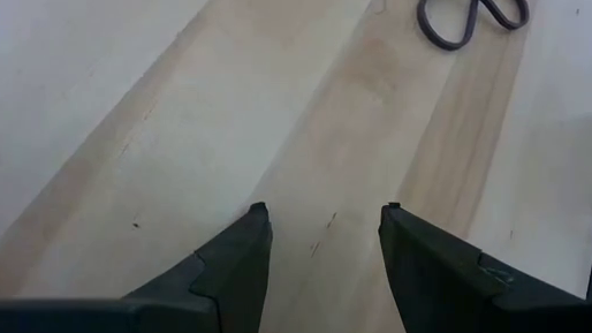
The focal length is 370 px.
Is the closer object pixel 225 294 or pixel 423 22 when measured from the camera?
pixel 225 294

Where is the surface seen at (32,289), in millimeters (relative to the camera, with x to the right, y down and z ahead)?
(-63, 30, 89)

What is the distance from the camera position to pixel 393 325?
12.2cm

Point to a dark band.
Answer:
[462, 2]

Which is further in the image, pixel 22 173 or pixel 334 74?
pixel 334 74

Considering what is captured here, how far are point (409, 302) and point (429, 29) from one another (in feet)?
0.37

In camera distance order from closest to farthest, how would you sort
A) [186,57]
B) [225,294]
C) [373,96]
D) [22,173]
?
[225,294] < [22,173] < [186,57] < [373,96]

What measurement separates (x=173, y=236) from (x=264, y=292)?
2.9 cm

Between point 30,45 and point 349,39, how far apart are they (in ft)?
0.33

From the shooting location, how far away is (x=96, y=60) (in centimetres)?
10.4

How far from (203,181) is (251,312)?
0.04m

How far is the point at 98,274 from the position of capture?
94mm

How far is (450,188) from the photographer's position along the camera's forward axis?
5.55 inches

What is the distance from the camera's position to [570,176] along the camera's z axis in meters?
0.17

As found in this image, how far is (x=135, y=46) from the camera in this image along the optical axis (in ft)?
0.36

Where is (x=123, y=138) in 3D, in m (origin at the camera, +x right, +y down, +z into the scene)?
(-0.048, -0.008, 0.102)

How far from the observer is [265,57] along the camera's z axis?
0.406ft

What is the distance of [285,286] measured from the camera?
11.1cm
